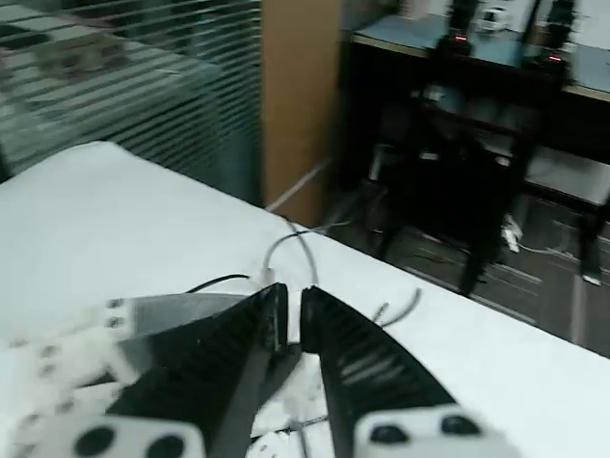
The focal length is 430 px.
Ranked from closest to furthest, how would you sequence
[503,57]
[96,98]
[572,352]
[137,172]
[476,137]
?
[572,352], [137,172], [96,98], [503,57], [476,137]

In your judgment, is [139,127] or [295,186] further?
[295,186]

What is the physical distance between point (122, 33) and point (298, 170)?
2.414 ft

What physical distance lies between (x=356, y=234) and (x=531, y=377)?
1294 millimetres

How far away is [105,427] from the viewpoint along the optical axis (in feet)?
0.244

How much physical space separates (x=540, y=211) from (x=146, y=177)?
1.804 metres

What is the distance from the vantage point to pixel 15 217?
615mm

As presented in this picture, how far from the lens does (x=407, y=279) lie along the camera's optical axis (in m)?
0.593

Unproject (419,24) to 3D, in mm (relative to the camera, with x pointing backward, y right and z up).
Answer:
(-1567, 414, 738)

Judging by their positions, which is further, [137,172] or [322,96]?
[322,96]

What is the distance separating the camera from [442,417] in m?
0.082

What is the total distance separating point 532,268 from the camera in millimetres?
1666

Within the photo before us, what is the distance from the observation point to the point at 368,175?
1.822m

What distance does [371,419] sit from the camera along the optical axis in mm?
80

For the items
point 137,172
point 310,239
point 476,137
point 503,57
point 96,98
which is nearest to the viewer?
point 310,239

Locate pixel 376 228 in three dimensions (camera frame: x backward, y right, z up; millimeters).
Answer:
(-1810, 299, 4)

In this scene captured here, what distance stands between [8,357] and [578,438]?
23.36 inches

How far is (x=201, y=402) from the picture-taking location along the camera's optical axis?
8.5cm

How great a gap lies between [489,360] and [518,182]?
0.867m

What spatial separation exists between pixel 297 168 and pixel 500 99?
2.122 feet

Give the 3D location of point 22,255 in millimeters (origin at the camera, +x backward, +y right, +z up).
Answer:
(-564, -359, -34)

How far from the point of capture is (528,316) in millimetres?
1480

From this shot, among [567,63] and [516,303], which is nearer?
[567,63]
